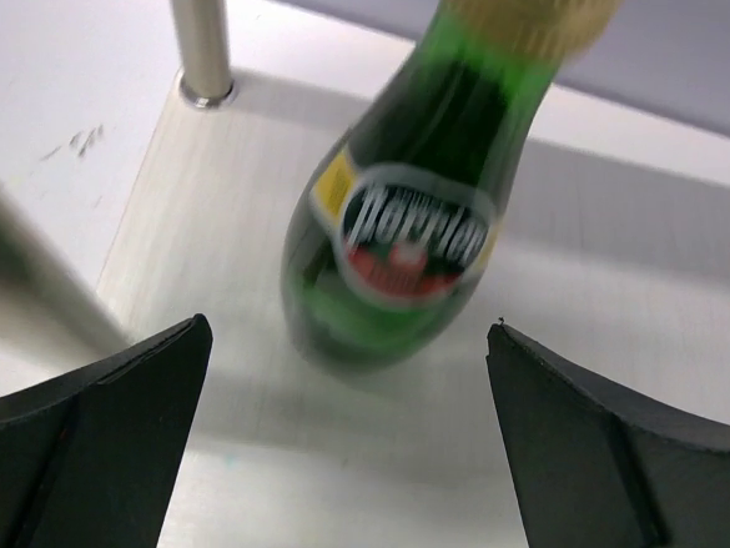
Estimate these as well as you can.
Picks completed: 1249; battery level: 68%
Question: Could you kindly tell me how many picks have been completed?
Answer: 1249 picks

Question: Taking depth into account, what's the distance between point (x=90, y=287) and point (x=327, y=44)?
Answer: 0.251 m

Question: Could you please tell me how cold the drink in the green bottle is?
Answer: Sorry, I can't tell from a photo.

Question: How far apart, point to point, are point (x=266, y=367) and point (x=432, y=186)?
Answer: 0.137 m

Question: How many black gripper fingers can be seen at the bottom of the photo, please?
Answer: Two fingers.

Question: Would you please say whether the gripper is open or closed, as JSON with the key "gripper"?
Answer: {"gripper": "open"}

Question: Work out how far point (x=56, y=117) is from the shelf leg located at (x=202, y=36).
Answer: 0.152 m

